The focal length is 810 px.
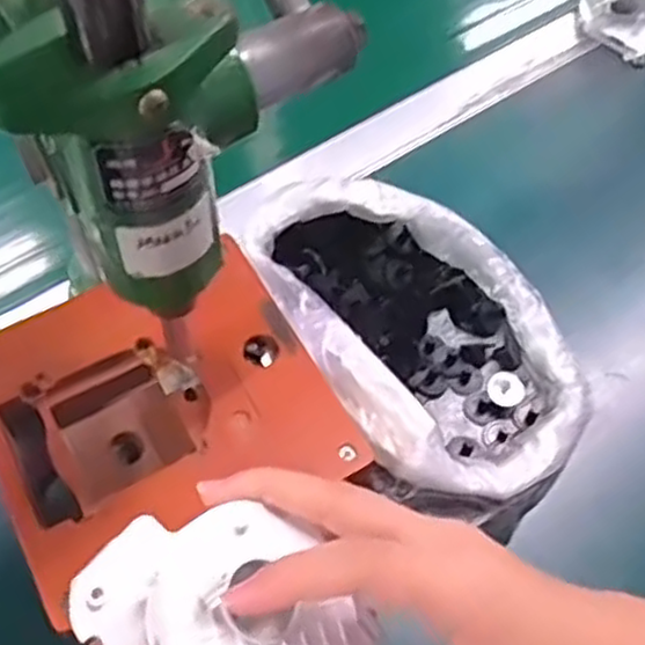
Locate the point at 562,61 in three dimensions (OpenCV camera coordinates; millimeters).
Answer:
(183, -199, 613)

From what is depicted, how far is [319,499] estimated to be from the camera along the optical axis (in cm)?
27.3

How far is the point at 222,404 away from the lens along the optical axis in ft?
1.247

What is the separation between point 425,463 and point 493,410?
0.284 ft

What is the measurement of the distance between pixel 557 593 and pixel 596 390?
219 mm

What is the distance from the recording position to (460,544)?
0.268 meters

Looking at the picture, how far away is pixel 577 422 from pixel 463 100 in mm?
271

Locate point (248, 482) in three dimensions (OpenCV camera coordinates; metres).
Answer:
(-0.025, 0.054, 0.276)

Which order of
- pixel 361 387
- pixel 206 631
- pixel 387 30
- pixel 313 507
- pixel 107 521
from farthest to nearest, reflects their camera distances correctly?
pixel 387 30, pixel 361 387, pixel 107 521, pixel 313 507, pixel 206 631

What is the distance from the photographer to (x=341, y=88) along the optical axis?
3.856ft

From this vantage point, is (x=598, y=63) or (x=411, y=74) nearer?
(x=598, y=63)

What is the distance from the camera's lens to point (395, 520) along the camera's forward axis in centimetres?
27.0

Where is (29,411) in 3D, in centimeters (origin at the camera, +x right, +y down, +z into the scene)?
(-14.1, 4.3, 38.7)

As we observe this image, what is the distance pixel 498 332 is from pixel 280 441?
0.546 feet

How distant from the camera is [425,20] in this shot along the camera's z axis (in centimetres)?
110.9

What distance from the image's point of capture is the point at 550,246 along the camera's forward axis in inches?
20.75

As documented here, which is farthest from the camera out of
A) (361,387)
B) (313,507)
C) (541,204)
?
(541,204)

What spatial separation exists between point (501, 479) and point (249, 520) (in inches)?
6.78

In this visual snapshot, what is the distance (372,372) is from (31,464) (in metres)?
0.171

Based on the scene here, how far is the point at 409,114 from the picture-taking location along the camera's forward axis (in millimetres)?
609

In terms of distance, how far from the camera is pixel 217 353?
39.0 centimetres

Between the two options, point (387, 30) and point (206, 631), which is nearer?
point (206, 631)
